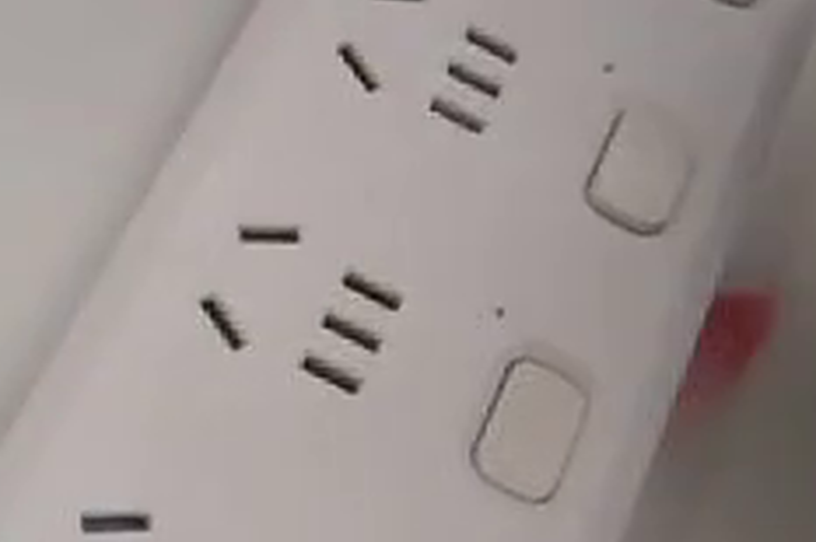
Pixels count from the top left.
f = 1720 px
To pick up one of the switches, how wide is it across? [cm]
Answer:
1.2 centimeters
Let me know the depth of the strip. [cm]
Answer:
21.5 centimeters
